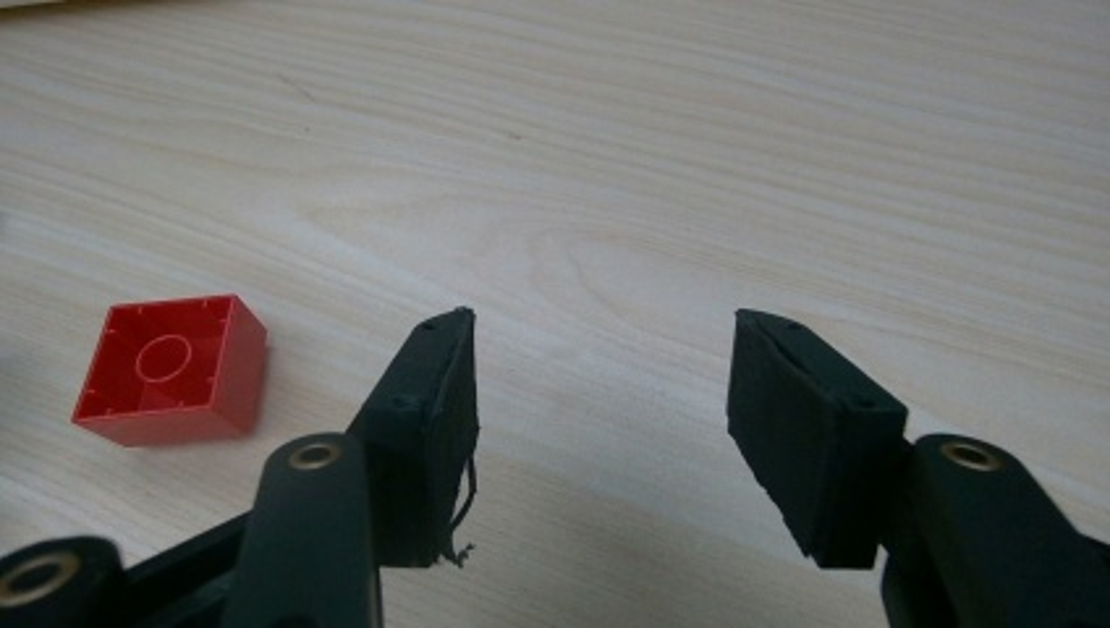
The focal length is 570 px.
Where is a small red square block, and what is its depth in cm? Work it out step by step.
Position in the image: (171, 391)
Edge pixels: (165, 302), (174, 443)
Apparent size = √((174 - 165)² + (443 - 302)²) = 141 px
Actual size ≈ 3.5 cm
Distance from the camera = focal length × actual size / apparent size = 570 × 3.5 / 141 = 14.1 cm
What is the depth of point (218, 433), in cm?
14.2
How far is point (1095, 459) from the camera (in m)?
0.148
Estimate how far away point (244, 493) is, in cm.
14.1
